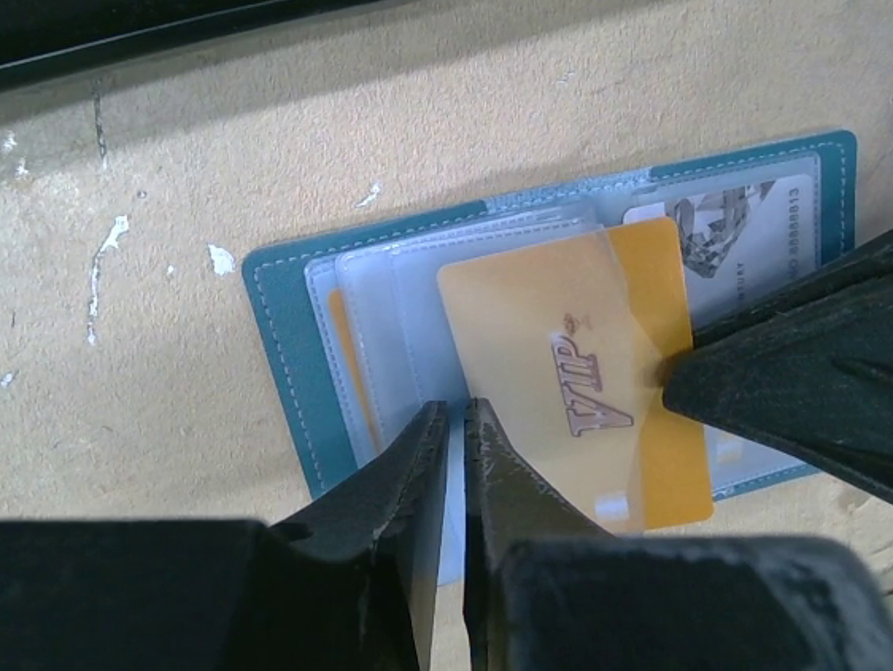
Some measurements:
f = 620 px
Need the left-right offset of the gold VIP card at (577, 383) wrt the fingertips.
Right: 1.2 in
